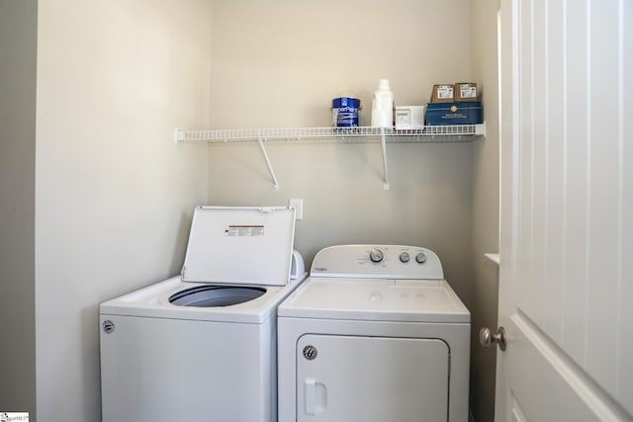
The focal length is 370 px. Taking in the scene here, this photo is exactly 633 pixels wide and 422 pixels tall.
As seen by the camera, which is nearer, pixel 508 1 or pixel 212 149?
pixel 508 1

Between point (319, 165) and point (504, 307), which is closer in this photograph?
point (504, 307)

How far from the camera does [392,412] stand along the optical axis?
4.65 feet

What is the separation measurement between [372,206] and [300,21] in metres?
1.25

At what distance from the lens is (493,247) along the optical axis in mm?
1717

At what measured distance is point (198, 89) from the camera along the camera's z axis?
233 centimetres

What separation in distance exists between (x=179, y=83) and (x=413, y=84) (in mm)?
1362

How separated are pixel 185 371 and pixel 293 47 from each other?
6.30 ft

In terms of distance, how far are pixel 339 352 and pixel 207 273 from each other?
2.98ft

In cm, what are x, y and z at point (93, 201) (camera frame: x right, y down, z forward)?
(-91, -4, 152)

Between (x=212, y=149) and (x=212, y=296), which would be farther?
(x=212, y=149)

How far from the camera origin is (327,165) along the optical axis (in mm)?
2312

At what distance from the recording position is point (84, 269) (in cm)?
148

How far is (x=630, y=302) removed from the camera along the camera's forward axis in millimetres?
500

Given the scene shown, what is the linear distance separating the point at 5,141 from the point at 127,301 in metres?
0.74

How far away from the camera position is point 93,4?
150 cm

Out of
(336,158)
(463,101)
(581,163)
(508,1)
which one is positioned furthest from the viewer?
(336,158)

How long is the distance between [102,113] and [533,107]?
1.57 m

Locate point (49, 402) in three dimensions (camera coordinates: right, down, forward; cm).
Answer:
(-97, 70, 136)

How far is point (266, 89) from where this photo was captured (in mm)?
2385

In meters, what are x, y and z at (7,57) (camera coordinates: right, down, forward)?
(-1.10, -0.55, 1.32)

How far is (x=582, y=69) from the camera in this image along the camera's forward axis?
2.05ft

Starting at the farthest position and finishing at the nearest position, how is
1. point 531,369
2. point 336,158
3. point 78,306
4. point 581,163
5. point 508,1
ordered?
point 336,158 > point 78,306 > point 508,1 > point 531,369 > point 581,163
